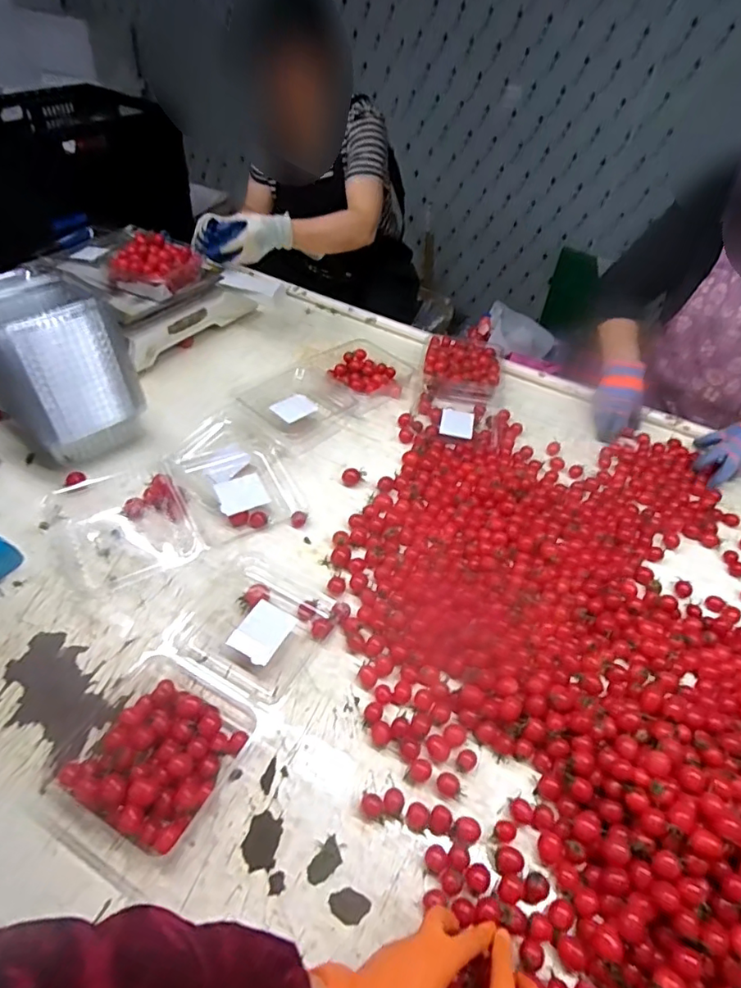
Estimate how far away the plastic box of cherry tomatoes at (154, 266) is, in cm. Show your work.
Edges: (110, 256), (202, 270)
Real size ≈ 18.8 cm
Apparent size = √((202 - 110)² + (270 - 256)²) = 93 px
Focal length ≈ 550 px
Distance from the camera = focal length × real size / apparent size = 550 × 18.8 / 93 = 111.2 cm
